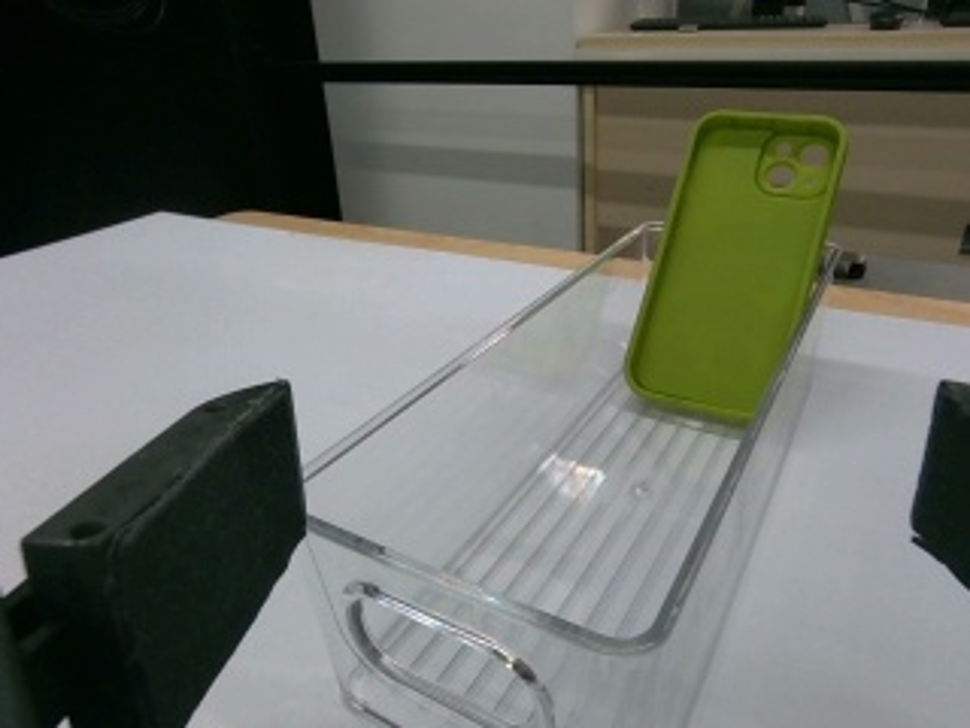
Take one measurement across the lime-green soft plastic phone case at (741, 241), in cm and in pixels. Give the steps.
True span: about 15.1 cm
Endpoints: (694, 408), (777, 117)
Apparent span = sqrt((777 - 694)^2 + (408 - 117)^2) = 303 px
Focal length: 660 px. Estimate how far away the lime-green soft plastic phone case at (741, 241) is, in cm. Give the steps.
Distance from the camera = focal length * true span / apparent span = 660 * 15.1 / 303 = 32.9 cm
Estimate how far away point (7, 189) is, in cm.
120.1
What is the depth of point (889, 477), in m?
0.27
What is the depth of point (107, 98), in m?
1.30
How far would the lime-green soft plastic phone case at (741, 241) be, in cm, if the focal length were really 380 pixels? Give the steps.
Distance from the camera = focal length * true span / apparent span = 380 * 15.1 / 303 = 18.9 cm
